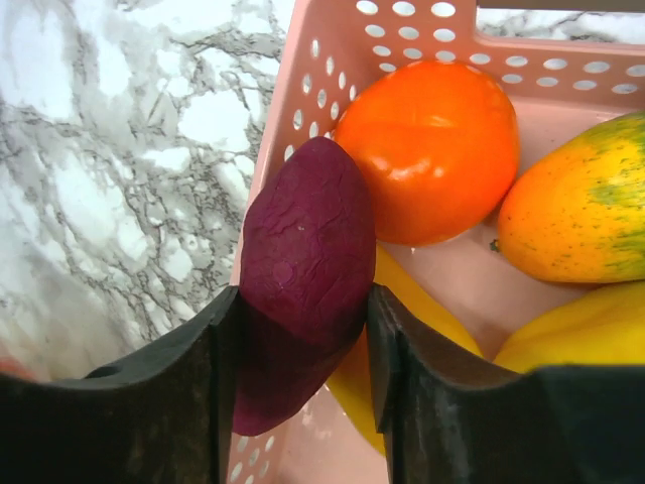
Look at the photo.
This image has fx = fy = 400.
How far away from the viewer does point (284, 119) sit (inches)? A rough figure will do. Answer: About 6 inches from the camera.
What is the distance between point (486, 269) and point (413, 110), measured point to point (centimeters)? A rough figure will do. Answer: It's about 9 centimeters.
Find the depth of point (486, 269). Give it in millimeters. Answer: 201 millimeters, roughly.
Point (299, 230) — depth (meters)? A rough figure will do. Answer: The camera is 0.12 meters from point (299, 230).
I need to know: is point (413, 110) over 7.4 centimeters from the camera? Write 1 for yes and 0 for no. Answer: 1
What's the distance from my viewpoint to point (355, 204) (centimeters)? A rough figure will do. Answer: The camera is 13 centimeters from point (355, 204).
